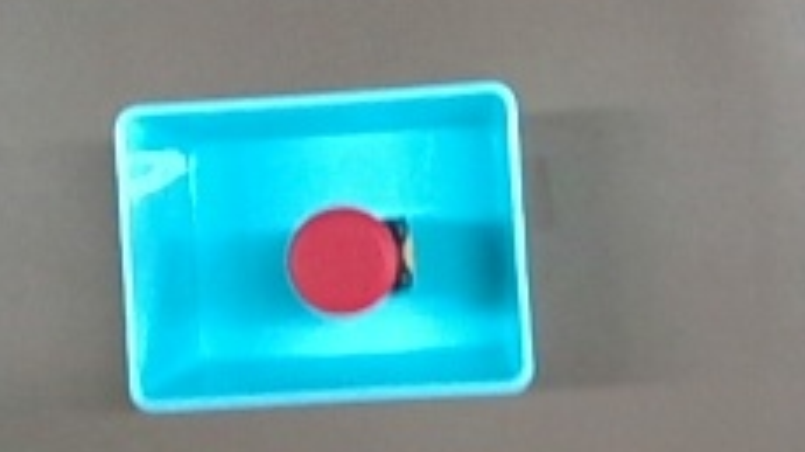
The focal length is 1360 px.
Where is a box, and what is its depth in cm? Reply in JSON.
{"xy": [330, 373], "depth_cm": 51.3}
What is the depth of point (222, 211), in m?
0.549
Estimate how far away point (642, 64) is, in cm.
54.4
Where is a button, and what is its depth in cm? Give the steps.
Position in the image: (344, 257)
Edges: (288, 261), (411, 261)
Size in the image = 411 - 288 = 123 px
Physical size ≈ 4.3 cm
Depth = focal length · physical size / size in the image = 1360 · 4.3 / 123 = 47.5 cm
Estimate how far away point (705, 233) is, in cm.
54.1
